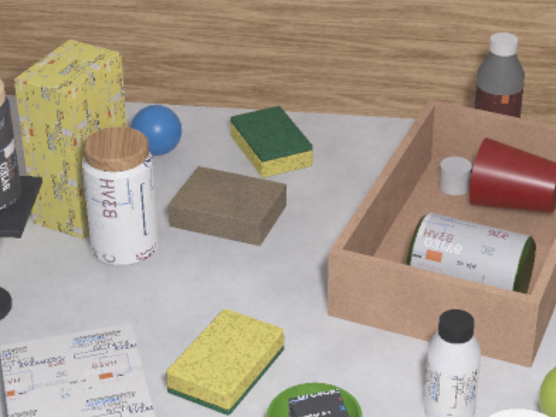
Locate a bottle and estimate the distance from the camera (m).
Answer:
(453,370), 1.125 m

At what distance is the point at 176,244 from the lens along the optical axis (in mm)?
1384

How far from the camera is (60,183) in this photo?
136.4 cm

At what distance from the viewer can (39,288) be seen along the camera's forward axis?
132.9 centimetres

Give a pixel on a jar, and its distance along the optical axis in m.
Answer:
(119, 196), 1.301 m

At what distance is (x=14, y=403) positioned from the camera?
1165 millimetres

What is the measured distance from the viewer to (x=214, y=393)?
117.3 cm

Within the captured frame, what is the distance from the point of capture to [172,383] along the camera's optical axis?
1195mm

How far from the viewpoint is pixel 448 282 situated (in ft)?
3.962

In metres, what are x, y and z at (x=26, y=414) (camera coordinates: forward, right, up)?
(1.154, -0.210, -0.172)

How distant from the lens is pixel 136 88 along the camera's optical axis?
1834mm

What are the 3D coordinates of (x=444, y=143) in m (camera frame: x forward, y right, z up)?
(1.481, 0.184, 0.071)
